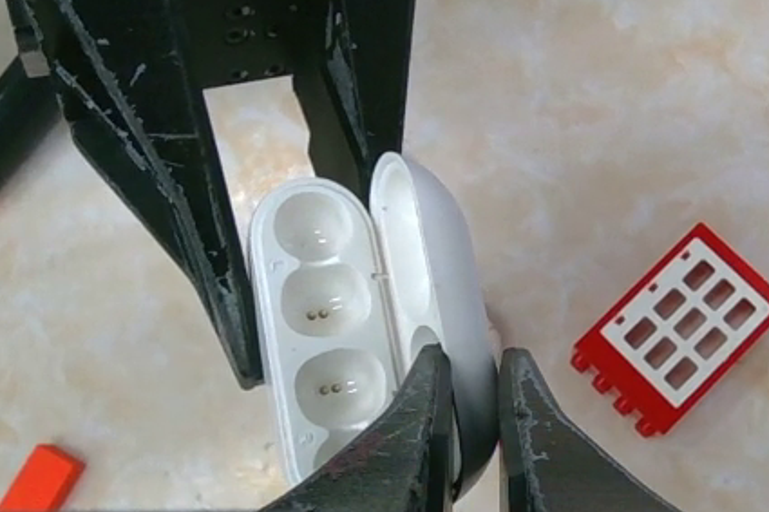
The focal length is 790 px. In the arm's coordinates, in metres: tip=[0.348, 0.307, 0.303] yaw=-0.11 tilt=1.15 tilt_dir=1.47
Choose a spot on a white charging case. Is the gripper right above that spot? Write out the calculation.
White charging case: pixel (366, 283)
Where the gripper would land: (496, 442)
Offset right in the image ≈ -0.023 m
Offset up in the image ≈ 0.016 m
Image right, in the arm's axes = (cos(yaw), sin(yaw)) = (cos(-0.11), sin(-0.11)) = (0.994, -0.110)
Image up, in the arm's axes = (-sin(yaw), cos(yaw)) = (0.110, 0.994)
Move = offset right * image right + offset up * image up = -0.023 * (0.994, -0.110) + 0.016 * (0.110, 0.994) = (-0.021, 0.018) m
New position = tip + move = (0.348, 0.307) + (-0.021, 0.018) = (0.327, 0.325) m
Distance to move = sqrt((-0.021)^2 + 0.018^2) = 0.028 m
Lined up (within 0.02 m)? 0.028 >= 0.02, so no
